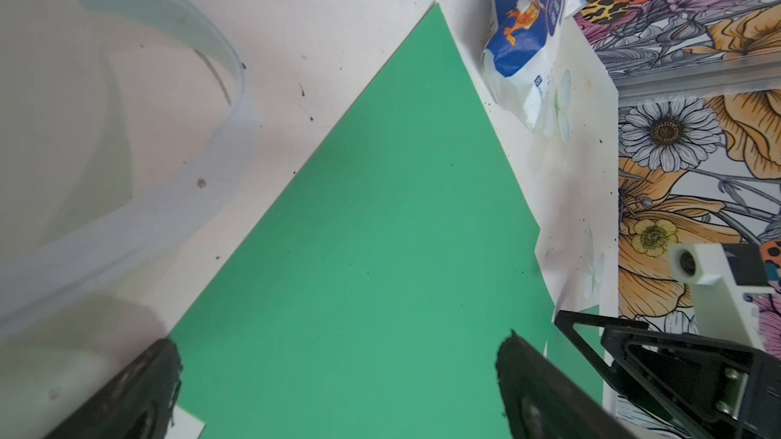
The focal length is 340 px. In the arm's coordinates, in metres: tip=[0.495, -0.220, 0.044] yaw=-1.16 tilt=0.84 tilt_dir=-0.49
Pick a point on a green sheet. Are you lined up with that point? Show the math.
Green sheet: pixel (348, 325)
Spot straight below the gripper: (280, 320)
Error right in the picture ~ 0.033 m
Error up in the picture ~ -0.011 m
Picture right, in the arm's axes = (cos(yaw), sin(yaw)) = (cos(-1.16), sin(-1.16)) = (0.399, -0.917)
Picture up, in the arm's axes = (-sin(yaw), cos(yaw)) = (0.917, 0.399)
Move = error right * picture right + error up * picture up = 0.033 * (0.399, -0.917) + (-0.011) * (0.917, 0.399) = (0.003, -0.035) m
Goal = tip + move = (0.495, -0.220) + (0.003, -0.035) = (0.498, -0.255) m
Distance to move = sqrt(0.003**2 + (-0.035)**2) = 0.035 m
Lined up (within 0.02 m)? 0.035 >= 0.02, so no
